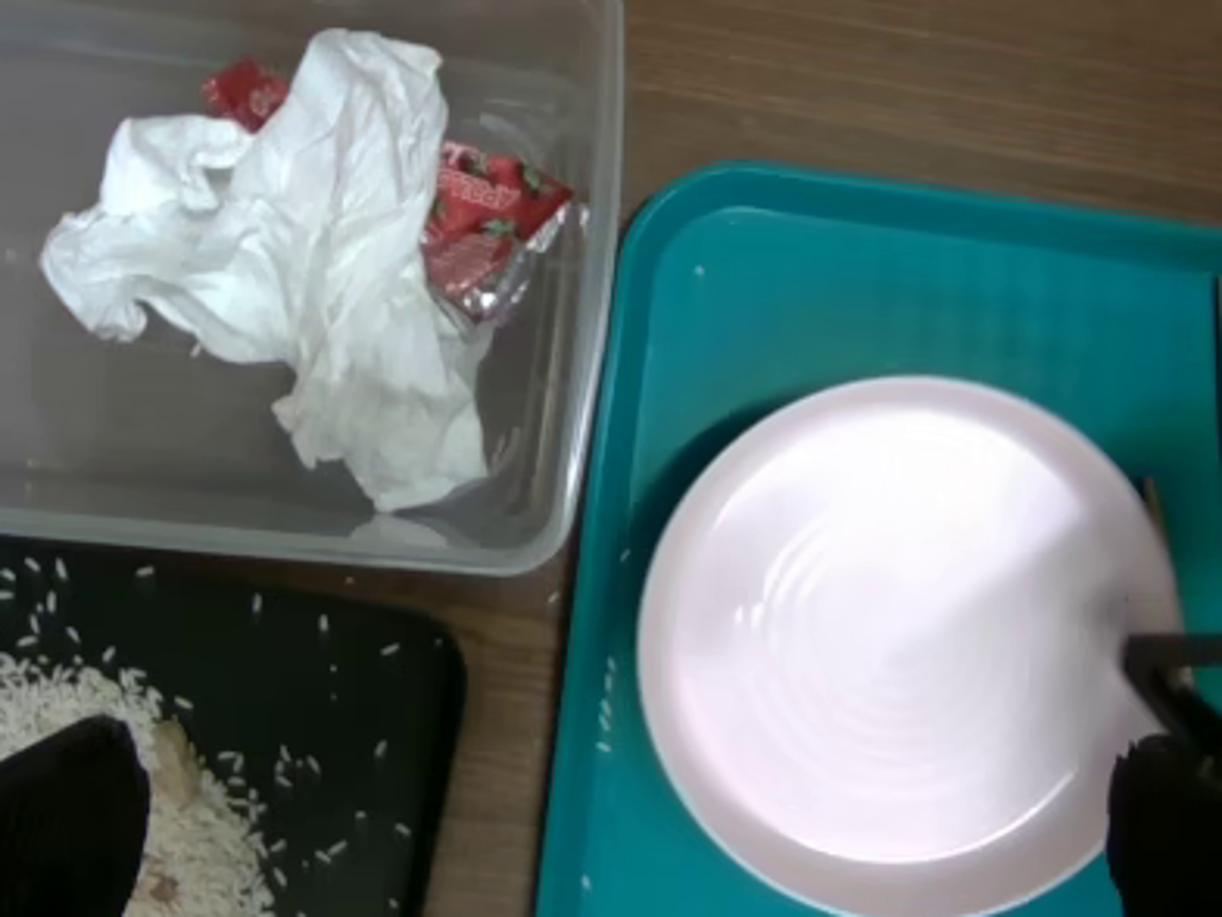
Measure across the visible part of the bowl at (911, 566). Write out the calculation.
Actual span: about 19.3 cm
Opposite edges: (843, 916), (959, 386)
Span in pixels = sqrt((959 - 843)^2 + (916 - 386)^2) = 543 px
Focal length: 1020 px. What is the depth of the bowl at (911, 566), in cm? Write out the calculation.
Distance = focal length * actual span / span in pixels = 1020 * 19.3 / 543 = 36.3 cm
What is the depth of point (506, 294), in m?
0.369
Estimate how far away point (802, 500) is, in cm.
37.4
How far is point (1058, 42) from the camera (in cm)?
41.9
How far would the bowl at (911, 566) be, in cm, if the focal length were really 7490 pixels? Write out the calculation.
Distance = focal length * actual span / span in pixels = 7490 * 19.3 / 543 = 266.2 cm
